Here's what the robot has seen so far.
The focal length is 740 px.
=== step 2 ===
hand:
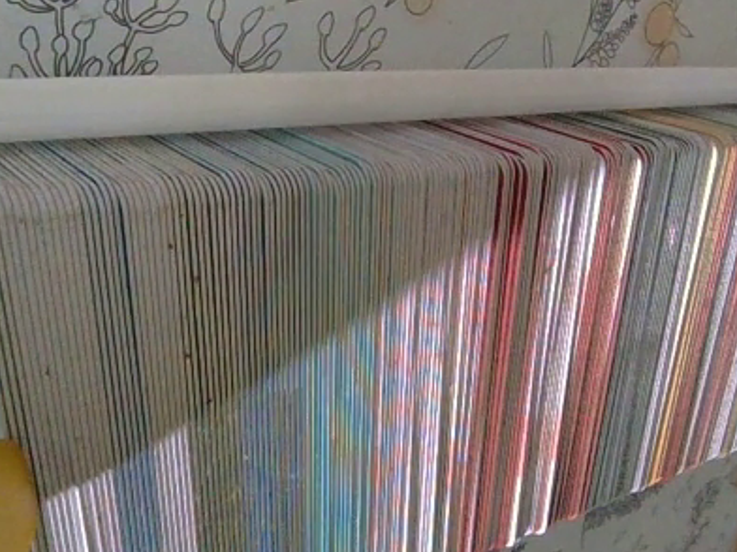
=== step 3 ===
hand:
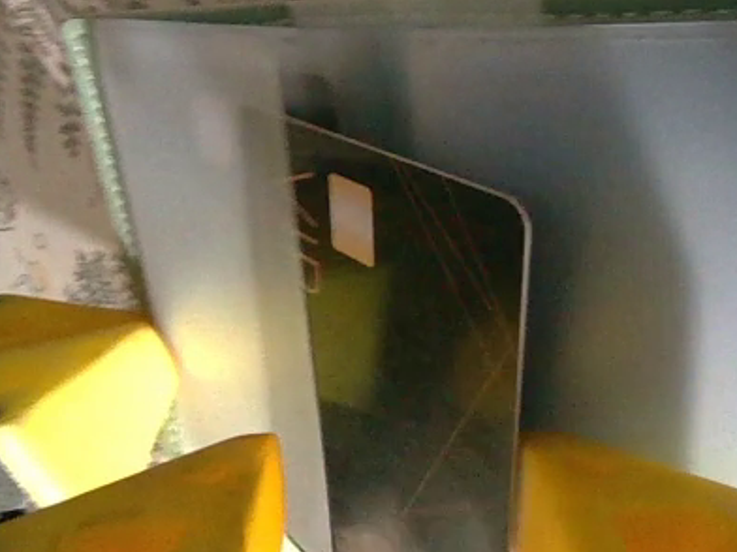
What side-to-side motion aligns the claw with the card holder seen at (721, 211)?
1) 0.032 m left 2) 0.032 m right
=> 2
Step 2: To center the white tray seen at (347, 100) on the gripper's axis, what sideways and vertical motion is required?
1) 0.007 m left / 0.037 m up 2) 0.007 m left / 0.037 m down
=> 1
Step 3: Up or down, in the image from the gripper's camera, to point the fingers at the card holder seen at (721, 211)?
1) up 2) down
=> 1
